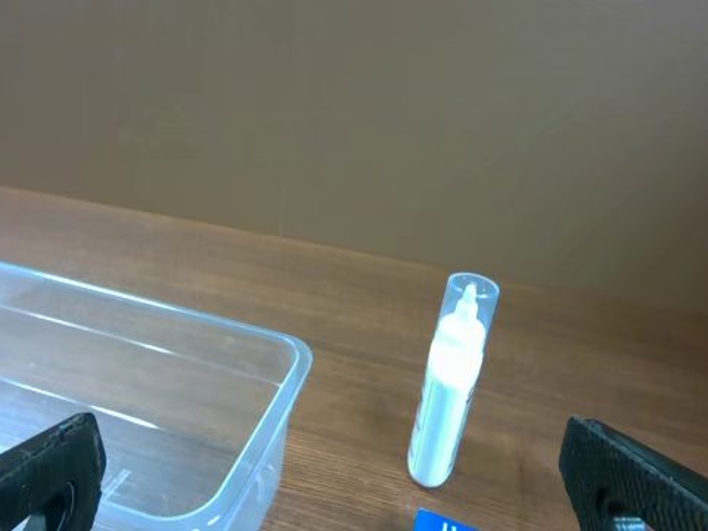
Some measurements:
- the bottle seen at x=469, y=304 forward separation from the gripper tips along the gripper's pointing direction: 165 millimeters
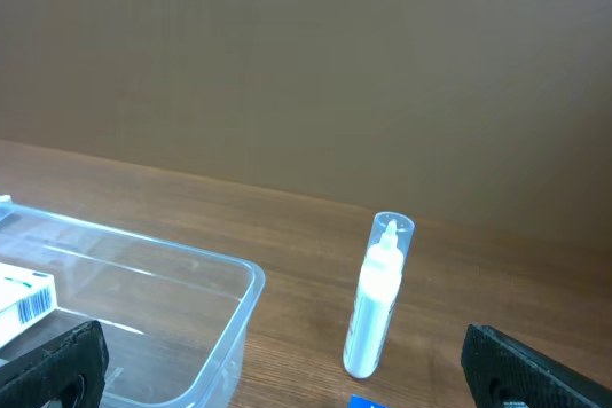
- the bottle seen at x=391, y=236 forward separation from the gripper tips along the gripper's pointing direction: 166 millimeters
